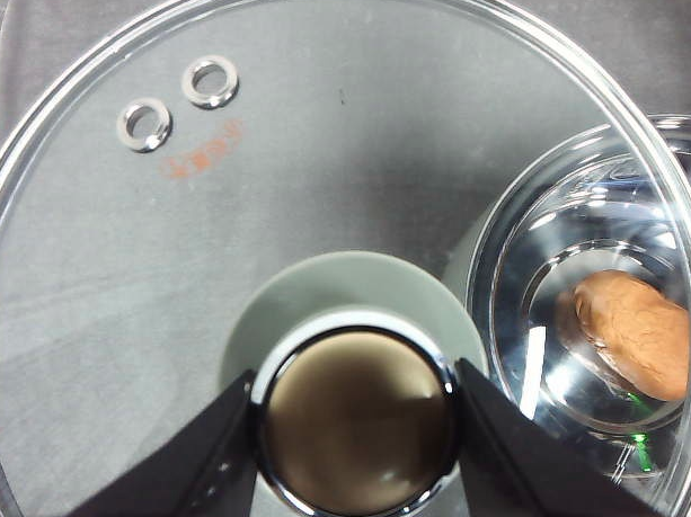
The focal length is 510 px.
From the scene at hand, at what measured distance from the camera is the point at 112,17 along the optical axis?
0.511 meters

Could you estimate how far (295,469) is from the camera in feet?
0.270

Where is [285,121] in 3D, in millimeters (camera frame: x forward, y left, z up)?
(469, 54, 125)

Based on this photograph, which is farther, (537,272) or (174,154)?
(174,154)

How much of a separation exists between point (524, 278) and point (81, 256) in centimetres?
37.1

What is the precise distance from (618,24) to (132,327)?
505 mm

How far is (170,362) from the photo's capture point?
430mm

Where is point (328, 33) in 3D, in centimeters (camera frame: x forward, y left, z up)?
(48.4, 1.6, 21.3)

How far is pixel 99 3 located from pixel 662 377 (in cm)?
58.1

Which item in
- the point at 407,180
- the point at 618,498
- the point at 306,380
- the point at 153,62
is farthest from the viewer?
the point at 153,62

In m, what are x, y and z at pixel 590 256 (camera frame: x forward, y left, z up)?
(0.368, -0.178, 0.002)

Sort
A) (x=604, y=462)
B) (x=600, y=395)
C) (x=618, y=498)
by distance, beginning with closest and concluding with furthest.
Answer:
(x=618, y=498), (x=604, y=462), (x=600, y=395)

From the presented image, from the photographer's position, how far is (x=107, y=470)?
41.7 cm

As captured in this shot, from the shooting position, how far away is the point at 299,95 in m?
0.473

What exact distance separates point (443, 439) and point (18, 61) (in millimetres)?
581

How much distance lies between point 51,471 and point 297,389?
428 mm

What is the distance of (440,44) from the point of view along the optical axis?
46.9 centimetres

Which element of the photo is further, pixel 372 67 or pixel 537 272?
pixel 372 67

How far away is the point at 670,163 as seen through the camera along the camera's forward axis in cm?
17.7

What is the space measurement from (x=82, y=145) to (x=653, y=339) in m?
0.486

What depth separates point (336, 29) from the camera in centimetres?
48.4

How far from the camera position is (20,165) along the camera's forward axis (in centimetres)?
17.6

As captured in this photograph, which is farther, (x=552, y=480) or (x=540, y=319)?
(x=540, y=319)
